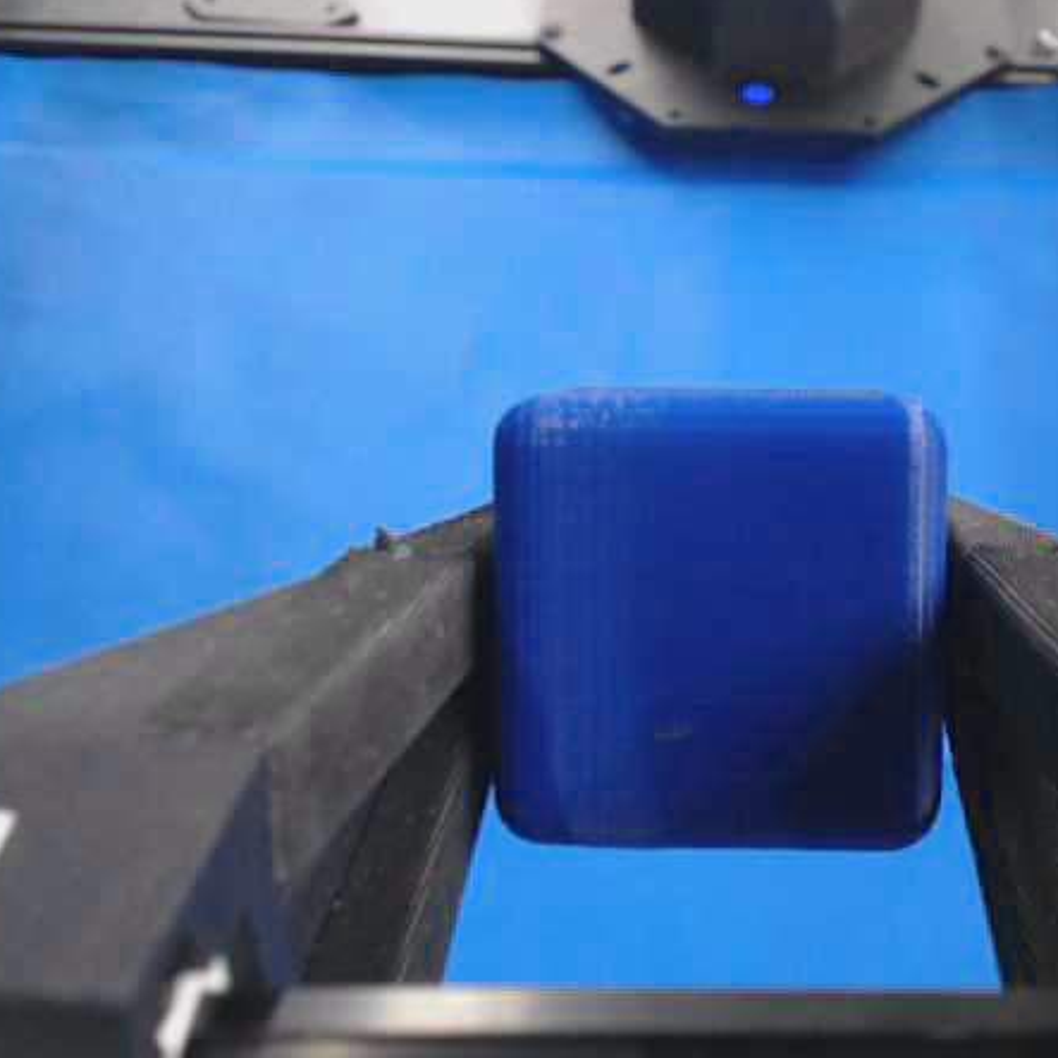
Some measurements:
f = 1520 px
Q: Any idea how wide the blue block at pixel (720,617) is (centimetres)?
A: 4.2 centimetres.
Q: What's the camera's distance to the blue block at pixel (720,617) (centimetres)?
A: 14.0 centimetres.
